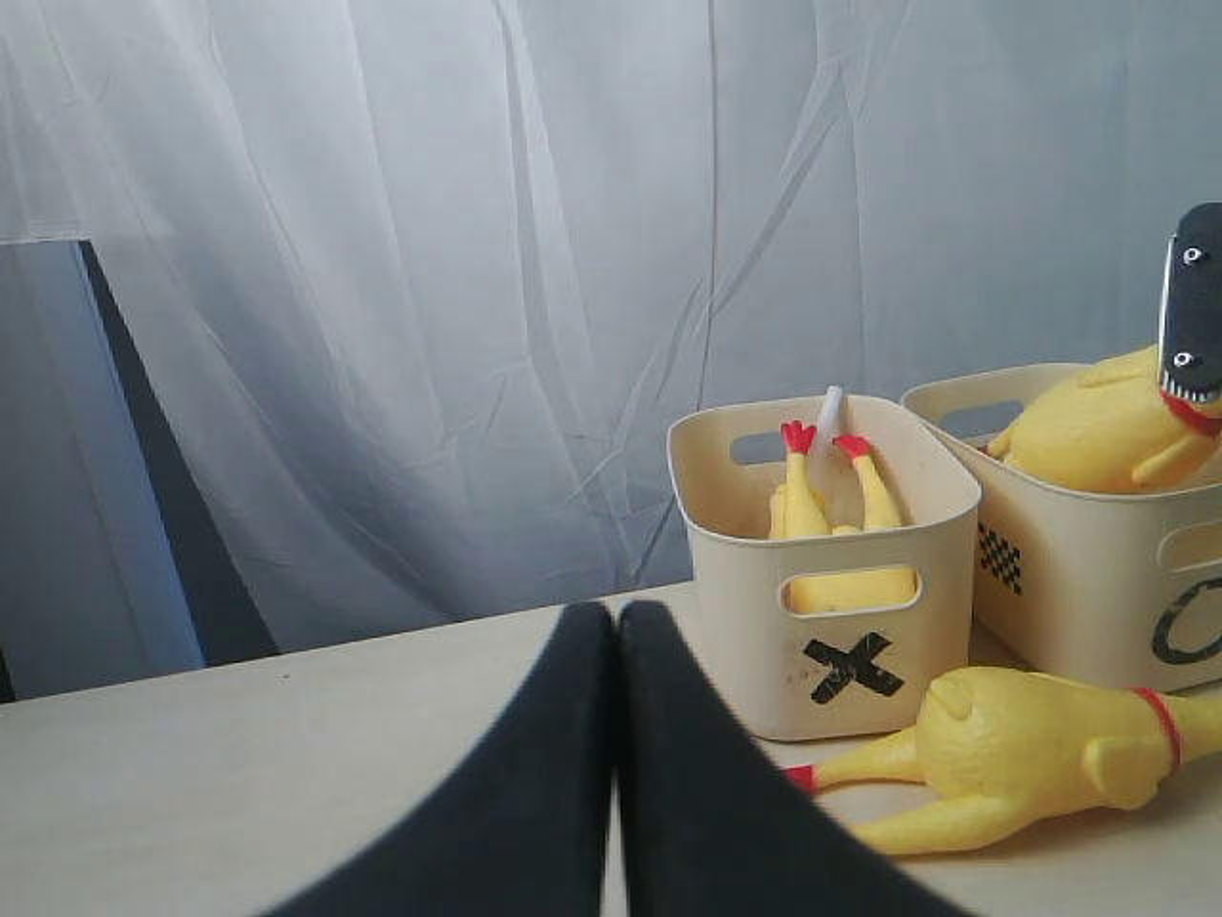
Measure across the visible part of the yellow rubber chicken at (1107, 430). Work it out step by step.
True span ≈ 8.0 cm
Edge pixels: (1072, 374), (1144, 489)
Span in pixels = √((1144 - 1072)² + (489 - 374)²) = 136 px
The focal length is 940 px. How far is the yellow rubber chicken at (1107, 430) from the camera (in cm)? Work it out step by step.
Distance = focal length × true span / span in pixels = 940 × 8.0 / 136 = 55.3 cm
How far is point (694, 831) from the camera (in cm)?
6.9
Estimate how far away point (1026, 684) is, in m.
0.495
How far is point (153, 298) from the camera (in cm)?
86.6
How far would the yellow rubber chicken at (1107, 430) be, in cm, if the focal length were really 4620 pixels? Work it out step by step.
Distance = focal length × true span / span in pixels = 4620 × 8.0 / 136 = 271.8 cm
